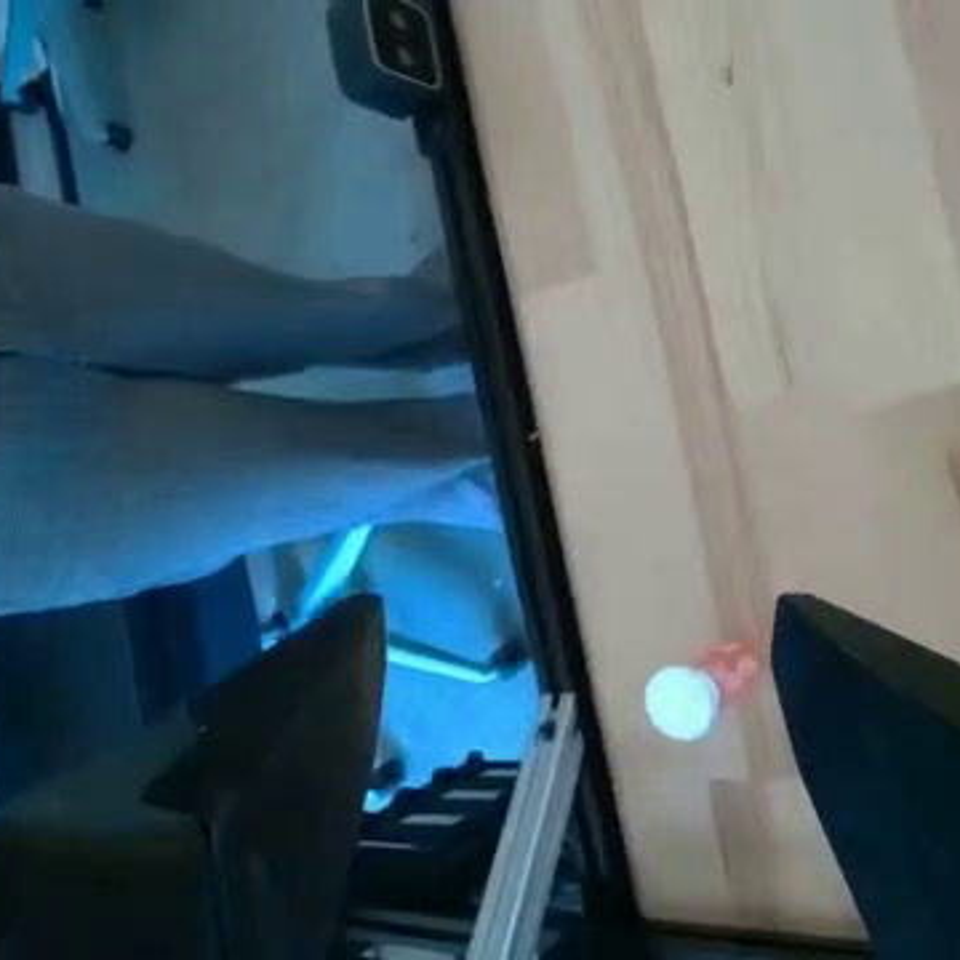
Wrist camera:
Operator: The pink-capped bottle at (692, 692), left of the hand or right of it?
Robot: Horizontally, the pink-capped bottle at (692, 692) is offset from the gripper to the right.
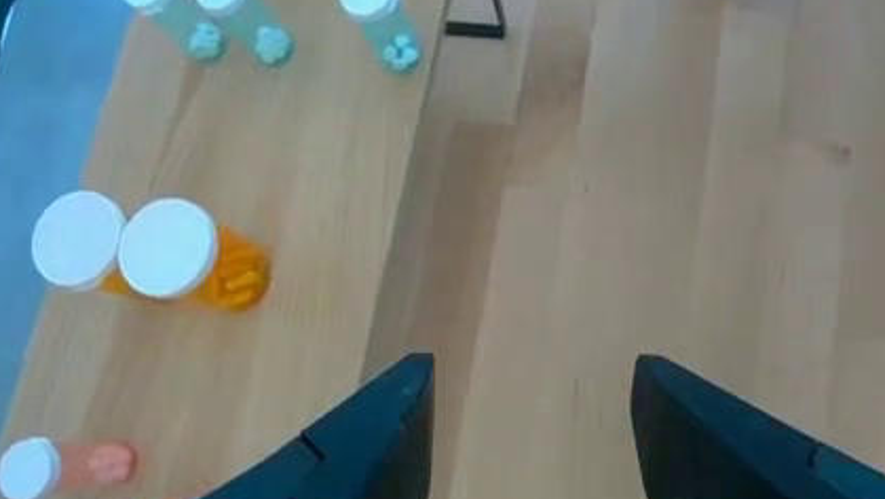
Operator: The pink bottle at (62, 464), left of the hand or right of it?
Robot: Horizontally, the pink bottle at (62, 464) is offset from the gripper to the left.
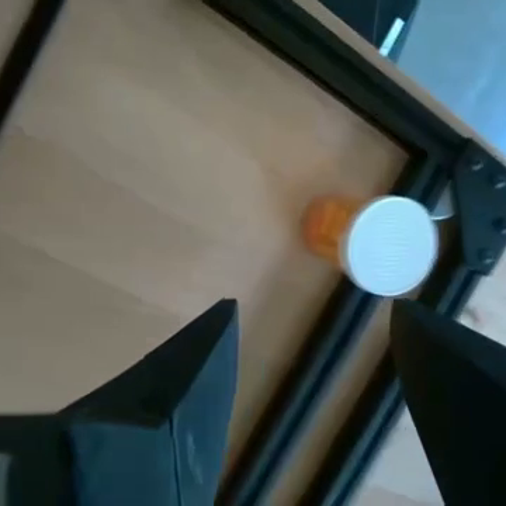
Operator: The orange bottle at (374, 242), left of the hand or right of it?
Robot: Horizontally, the orange bottle at (374, 242) is offset from the gripper to the right.
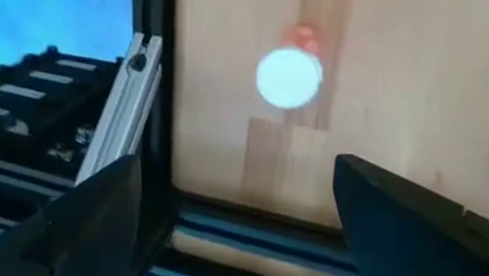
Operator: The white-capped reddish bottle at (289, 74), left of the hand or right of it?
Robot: Horizontally, the white-capped reddish bottle at (289, 74) is offset from the gripper to the right.
